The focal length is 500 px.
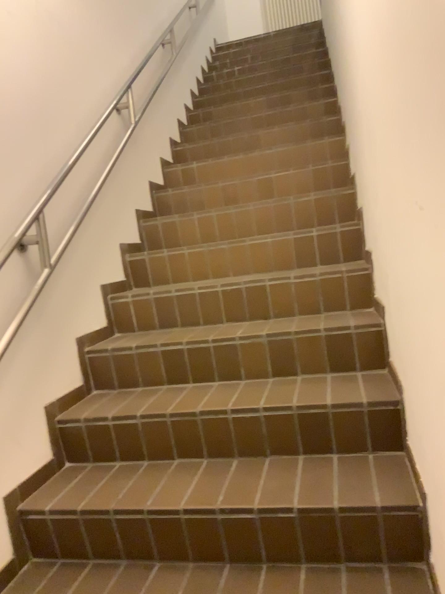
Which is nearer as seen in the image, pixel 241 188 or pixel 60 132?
pixel 60 132

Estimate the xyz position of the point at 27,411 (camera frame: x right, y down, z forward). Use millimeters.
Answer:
(-632, 392, 1624)

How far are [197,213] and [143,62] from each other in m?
1.10

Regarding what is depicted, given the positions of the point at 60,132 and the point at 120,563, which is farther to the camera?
the point at 60,132

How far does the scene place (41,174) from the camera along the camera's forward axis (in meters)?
1.87

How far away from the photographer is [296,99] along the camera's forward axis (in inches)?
151

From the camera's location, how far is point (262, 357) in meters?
1.88

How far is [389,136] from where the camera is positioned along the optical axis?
1149 millimetres

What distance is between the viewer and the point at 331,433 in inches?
61.9

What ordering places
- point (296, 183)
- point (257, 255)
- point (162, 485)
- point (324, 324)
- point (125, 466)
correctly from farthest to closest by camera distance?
1. point (296, 183)
2. point (257, 255)
3. point (324, 324)
4. point (125, 466)
5. point (162, 485)

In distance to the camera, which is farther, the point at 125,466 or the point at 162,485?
the point at 125,466

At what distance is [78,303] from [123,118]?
1.19m

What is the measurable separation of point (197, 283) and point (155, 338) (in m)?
0.34

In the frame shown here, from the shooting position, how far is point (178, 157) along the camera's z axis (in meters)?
3.45

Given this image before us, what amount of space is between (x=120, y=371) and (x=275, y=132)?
2184 mm

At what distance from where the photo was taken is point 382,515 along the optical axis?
4.17 feet

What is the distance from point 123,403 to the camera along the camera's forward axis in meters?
1.80

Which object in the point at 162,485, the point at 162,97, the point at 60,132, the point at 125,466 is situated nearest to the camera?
the point at 162,485

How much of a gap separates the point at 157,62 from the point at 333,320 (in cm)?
240

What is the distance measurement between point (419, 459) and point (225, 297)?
3.78ft

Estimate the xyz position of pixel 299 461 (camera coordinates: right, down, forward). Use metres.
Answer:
(0.24, 0.53, 1.55)

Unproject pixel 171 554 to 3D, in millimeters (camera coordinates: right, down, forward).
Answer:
(-144, 759, 1432)

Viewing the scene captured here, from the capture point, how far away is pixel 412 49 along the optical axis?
78 cm
